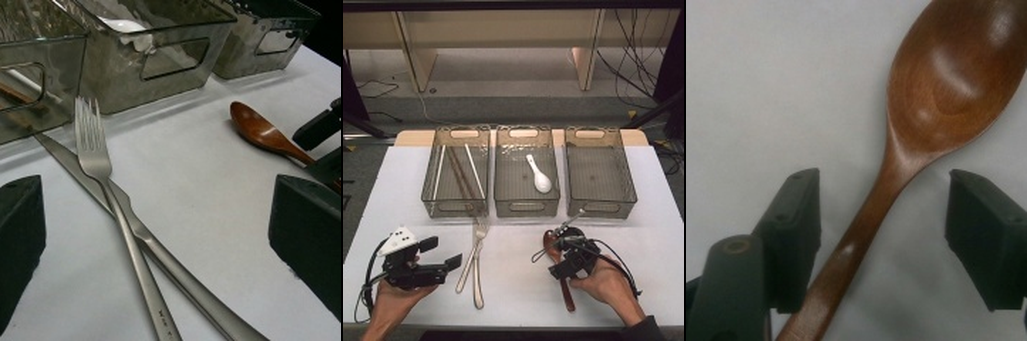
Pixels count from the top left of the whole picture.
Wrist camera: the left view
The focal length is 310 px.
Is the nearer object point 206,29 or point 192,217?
point 192,217

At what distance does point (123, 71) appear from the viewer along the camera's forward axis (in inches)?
9.42

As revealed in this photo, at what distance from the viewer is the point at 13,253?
0.243 feet

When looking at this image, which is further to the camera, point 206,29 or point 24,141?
point 206,29

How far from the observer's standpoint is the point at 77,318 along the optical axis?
0.151 meters

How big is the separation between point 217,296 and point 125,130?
0.149 metres

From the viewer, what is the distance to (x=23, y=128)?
210mm

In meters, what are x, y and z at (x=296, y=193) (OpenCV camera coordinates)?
(0.033, 0.006, 0.087)

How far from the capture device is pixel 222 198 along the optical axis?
0.245 meters

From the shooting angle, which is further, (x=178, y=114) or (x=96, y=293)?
(x=178, y=114)

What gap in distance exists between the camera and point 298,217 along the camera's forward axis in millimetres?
86

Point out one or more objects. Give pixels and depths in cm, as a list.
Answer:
- shiny metal fork (107,192): 20.8 cm
- metal knife (174,267): 18.7 cm

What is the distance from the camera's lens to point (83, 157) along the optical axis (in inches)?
8.71

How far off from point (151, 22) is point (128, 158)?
23.4 centimetres

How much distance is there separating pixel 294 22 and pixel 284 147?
17.7 cm

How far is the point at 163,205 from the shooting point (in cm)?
22.2

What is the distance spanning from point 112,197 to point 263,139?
16.2 cm

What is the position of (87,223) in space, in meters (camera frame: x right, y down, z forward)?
(-0.053, 0.034, 0.190)
